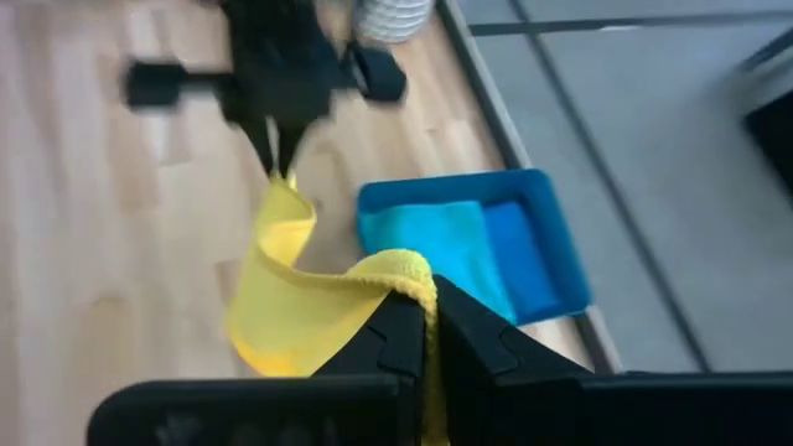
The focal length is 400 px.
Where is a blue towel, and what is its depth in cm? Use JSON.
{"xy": [522, 265], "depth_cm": 50.2}
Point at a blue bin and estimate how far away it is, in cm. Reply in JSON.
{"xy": [547, 259], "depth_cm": 50.0}
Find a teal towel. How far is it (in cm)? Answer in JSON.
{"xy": [439, 229], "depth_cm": 47.9}
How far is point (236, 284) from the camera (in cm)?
44.3
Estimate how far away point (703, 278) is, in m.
1.705
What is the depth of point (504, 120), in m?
0.602
